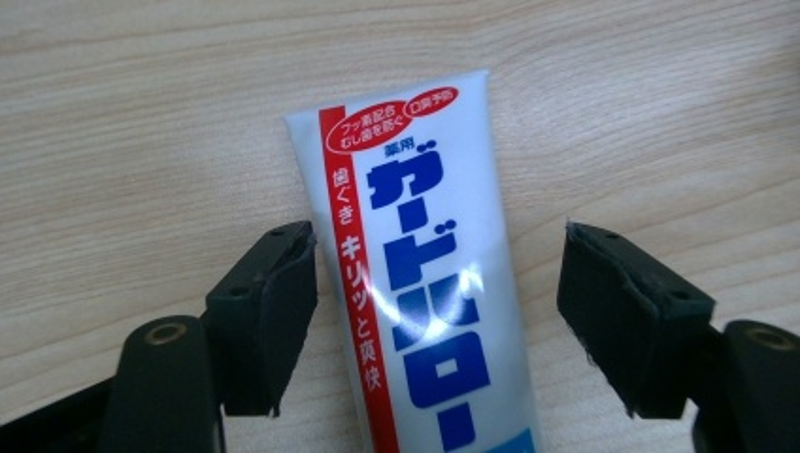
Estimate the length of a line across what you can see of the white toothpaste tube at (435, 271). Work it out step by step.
True size ≈ 4.3 cm
Endpoints: (334, 286), (510, 261)
Apparent size = √((510 − 334)² + (286 − 261)²) = 178 px
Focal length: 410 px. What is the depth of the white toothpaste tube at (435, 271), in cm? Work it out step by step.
Distance from the camera = focal length × true size ÷ apparent size = 410 × 4.3 ÷ 178 = 9.9 cm
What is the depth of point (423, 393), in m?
0.087
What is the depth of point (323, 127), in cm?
11.4
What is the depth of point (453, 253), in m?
0.097
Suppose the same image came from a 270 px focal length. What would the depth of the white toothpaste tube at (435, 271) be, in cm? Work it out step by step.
Distance from the camera = focal length × true size ÷ apparent size = 270 × 4.3 ÷ 178 = 6.5 cm
